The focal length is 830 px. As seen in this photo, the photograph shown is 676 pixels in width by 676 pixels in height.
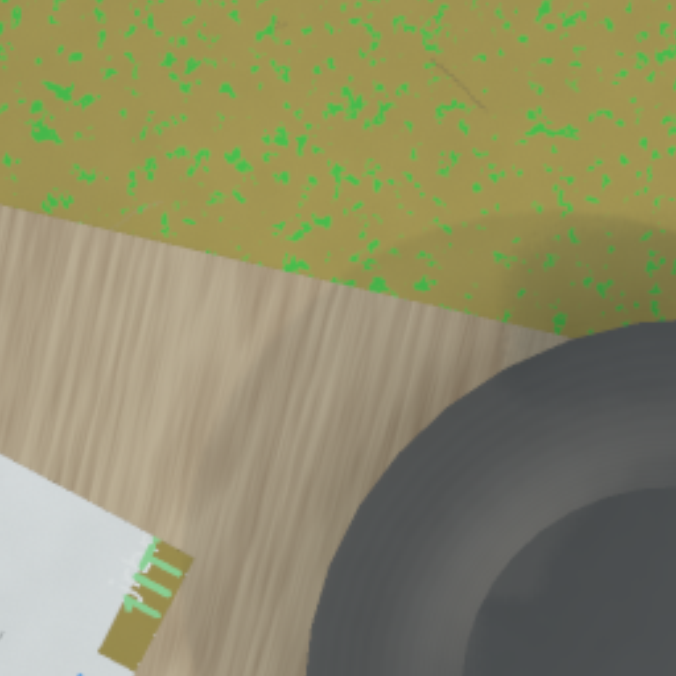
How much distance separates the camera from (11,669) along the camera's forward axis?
0.171m

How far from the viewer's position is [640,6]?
184 mm

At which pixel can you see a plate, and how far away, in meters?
(661,613), 0.168 meters

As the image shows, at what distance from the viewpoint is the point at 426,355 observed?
0.177 m

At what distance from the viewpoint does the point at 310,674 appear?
6.17 inches

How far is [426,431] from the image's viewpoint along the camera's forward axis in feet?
0.529

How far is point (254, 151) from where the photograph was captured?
0.182 meters

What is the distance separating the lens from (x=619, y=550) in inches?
6.65
